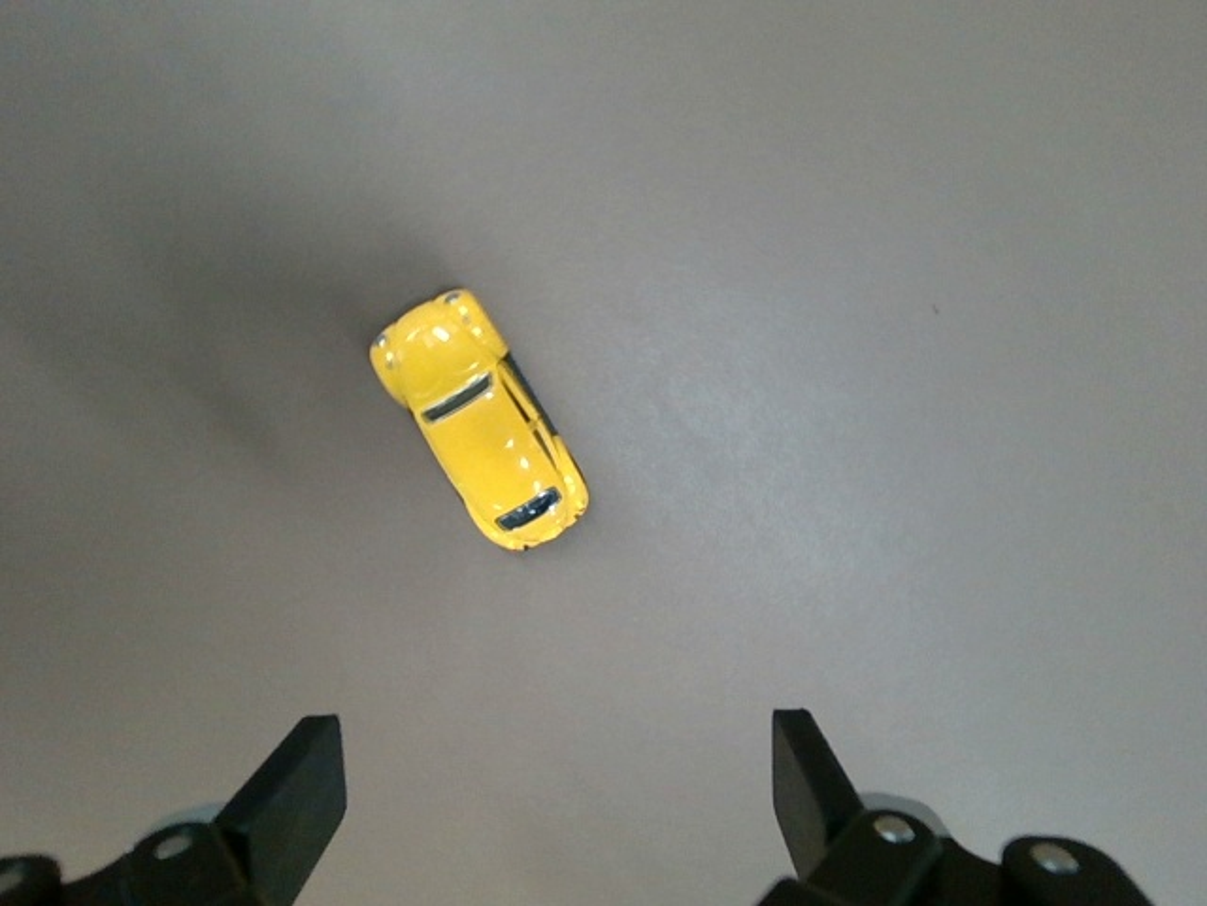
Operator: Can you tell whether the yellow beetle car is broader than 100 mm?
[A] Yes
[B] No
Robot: [B]
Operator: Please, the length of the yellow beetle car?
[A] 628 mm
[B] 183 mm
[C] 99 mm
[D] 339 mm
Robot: [C]
